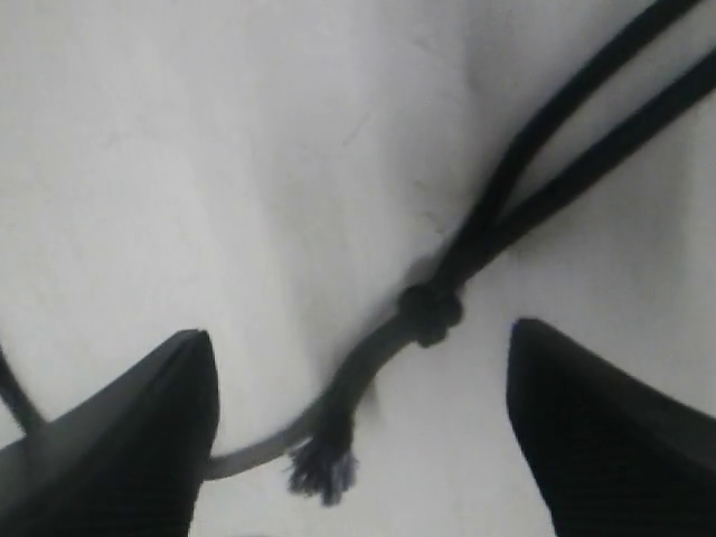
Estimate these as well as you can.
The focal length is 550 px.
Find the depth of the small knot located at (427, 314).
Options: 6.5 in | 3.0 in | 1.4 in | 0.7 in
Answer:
6.5 in
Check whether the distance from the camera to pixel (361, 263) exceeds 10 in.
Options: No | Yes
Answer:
No
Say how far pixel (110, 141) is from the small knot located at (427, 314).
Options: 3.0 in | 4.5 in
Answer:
4.5 in
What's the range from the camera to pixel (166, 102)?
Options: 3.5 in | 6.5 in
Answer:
6.5 in
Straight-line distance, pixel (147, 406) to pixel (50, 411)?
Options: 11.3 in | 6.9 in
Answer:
6.9 in
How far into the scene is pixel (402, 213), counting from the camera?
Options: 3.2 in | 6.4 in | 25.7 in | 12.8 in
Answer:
6.4 in
